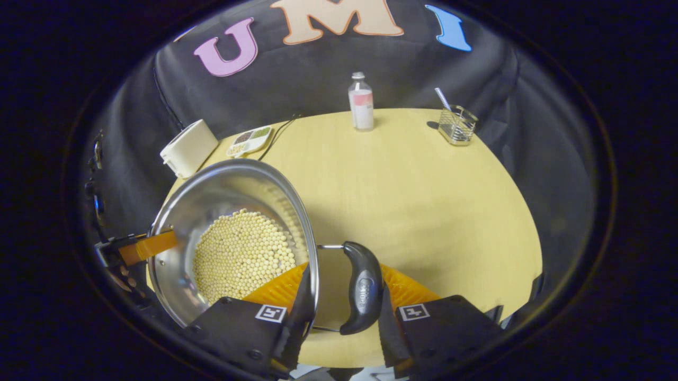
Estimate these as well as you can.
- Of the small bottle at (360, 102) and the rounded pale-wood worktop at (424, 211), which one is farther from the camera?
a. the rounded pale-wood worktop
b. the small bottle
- b
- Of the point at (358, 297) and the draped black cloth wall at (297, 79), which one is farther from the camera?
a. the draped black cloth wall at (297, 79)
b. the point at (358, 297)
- a
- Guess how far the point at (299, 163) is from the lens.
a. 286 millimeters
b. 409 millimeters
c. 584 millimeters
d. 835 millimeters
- b
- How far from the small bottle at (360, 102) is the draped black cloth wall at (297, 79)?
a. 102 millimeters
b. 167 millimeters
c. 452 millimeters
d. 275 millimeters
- d
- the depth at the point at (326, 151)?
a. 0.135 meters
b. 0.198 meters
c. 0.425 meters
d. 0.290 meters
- c
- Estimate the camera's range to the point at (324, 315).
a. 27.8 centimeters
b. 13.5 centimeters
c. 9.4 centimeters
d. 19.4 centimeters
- d
